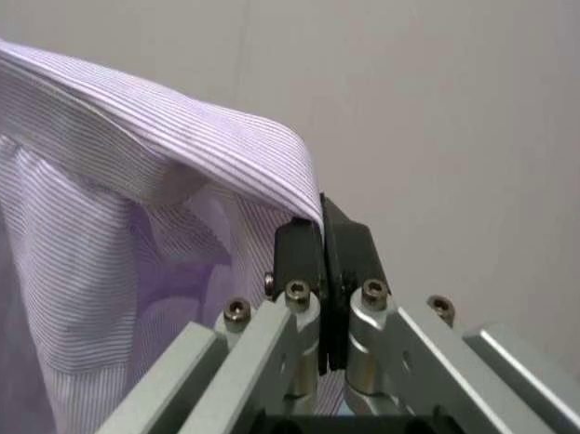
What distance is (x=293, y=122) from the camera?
565 mm

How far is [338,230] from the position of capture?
0.393 ft

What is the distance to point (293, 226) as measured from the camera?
12.1cm

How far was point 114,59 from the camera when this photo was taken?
65.9cm

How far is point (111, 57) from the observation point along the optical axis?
2.172ft

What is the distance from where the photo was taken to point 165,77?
0.624m
